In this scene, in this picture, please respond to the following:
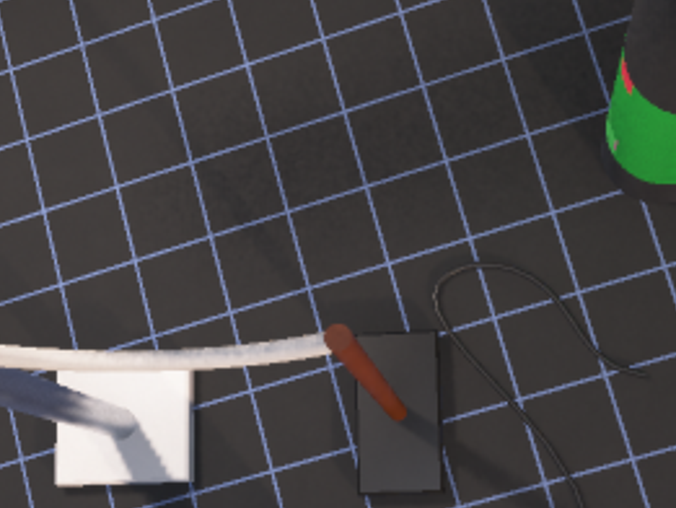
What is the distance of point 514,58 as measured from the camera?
2.588 ft

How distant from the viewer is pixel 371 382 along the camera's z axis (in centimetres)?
56.0

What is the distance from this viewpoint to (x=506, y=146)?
0.773 m

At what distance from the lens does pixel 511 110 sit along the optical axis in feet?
2.557

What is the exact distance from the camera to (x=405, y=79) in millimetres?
797

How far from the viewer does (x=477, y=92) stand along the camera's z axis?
0.786 meters

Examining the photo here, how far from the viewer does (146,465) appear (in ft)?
2.420
